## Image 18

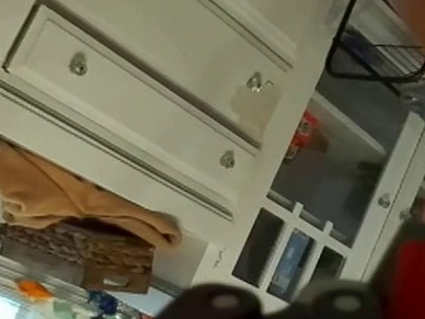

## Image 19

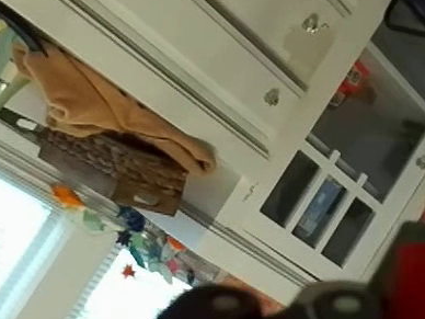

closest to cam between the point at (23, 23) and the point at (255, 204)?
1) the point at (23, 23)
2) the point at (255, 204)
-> 1)
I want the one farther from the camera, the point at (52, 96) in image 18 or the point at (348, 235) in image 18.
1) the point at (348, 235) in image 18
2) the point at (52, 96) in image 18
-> 1)
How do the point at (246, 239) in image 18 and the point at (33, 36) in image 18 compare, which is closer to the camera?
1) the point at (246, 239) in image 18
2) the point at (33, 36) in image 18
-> 2)
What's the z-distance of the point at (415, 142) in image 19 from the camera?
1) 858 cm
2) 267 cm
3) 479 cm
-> 2)
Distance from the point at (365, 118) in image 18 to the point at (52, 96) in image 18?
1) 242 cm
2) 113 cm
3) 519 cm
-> 2)
